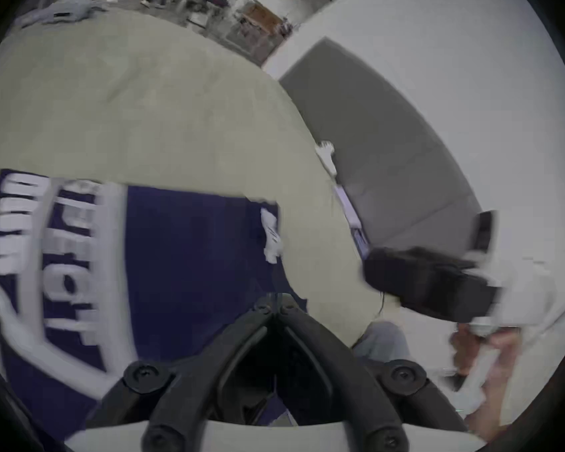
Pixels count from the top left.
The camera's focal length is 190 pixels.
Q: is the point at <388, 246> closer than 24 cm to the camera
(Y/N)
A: N
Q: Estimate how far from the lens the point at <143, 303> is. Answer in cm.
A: 11.7
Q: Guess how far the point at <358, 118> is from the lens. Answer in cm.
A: 56.2
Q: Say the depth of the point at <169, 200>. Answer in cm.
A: 17.0
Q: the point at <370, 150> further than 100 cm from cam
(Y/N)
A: N
